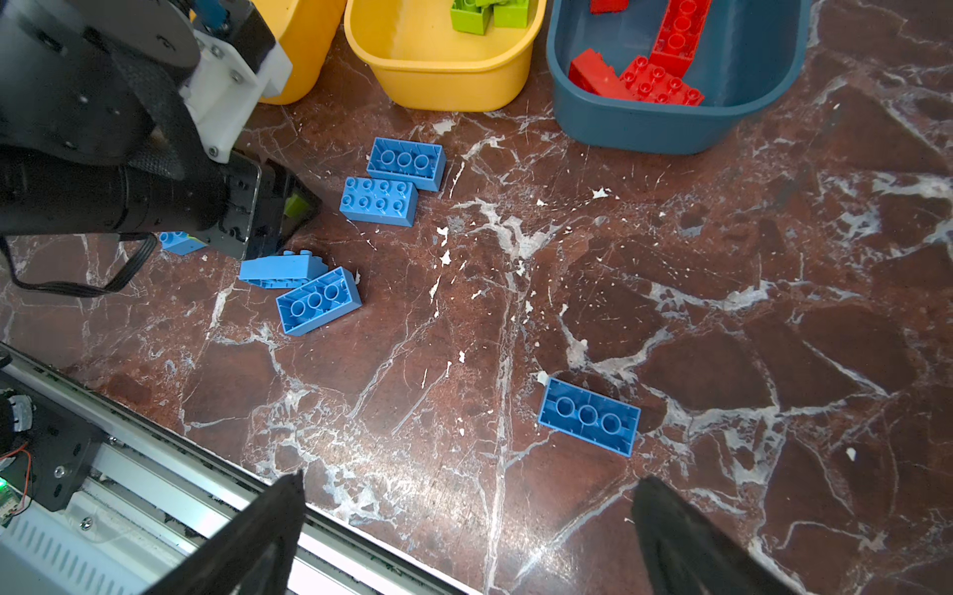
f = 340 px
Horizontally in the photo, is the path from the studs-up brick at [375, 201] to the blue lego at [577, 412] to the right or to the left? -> right
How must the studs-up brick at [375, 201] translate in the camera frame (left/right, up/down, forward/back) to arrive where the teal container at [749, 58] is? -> 30.3 centimetres to the right, 9.9 centimetres up and 2.7 centimetres back
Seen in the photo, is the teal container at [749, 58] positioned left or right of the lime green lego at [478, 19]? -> right
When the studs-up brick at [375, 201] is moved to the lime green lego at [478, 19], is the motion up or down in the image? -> up
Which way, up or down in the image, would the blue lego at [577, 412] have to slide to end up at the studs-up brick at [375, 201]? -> up
